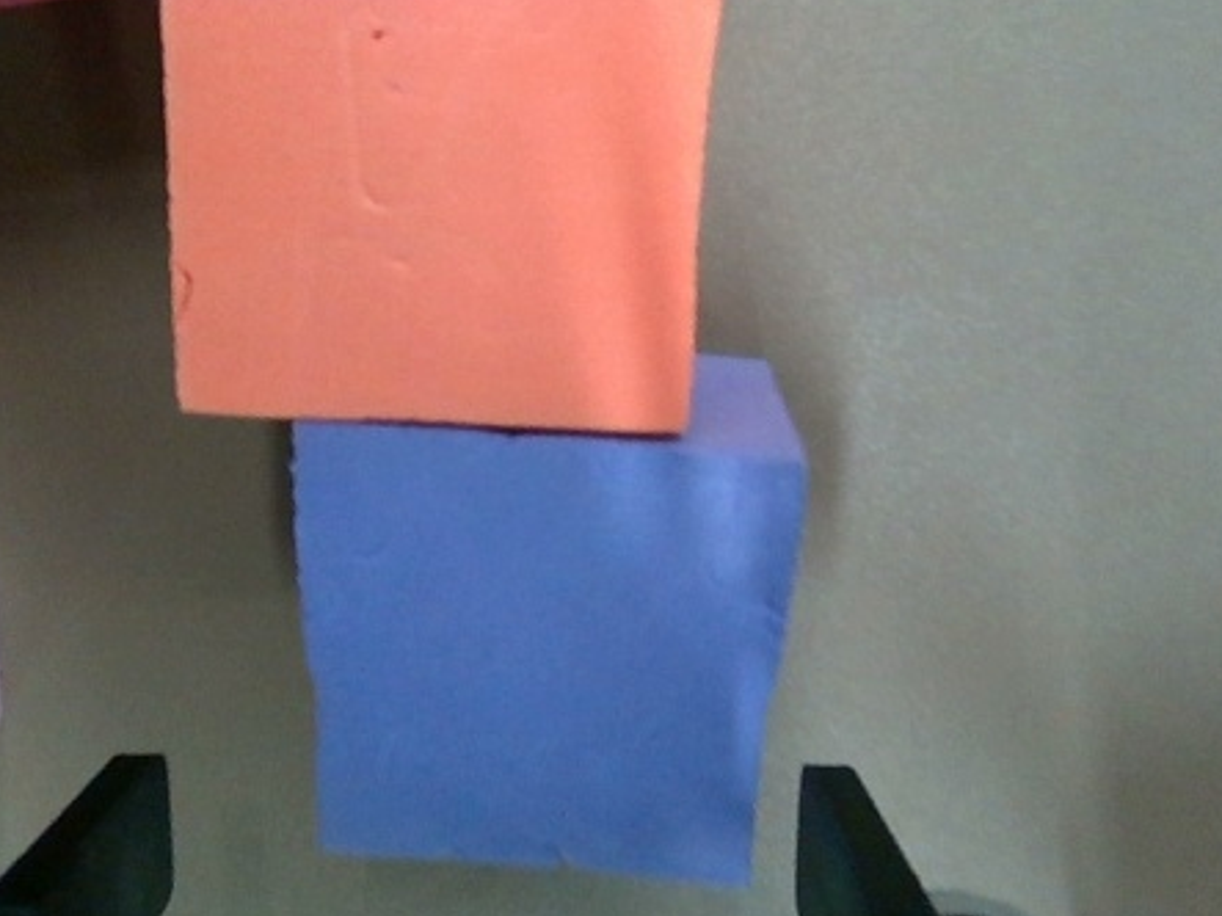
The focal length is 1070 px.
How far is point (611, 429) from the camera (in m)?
0.120
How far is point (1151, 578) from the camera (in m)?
0.183
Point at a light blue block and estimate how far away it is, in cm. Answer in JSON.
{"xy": [550, 611], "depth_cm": 12.8}
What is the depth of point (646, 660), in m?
0.129
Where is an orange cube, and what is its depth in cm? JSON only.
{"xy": [439, 78], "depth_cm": 11.2}
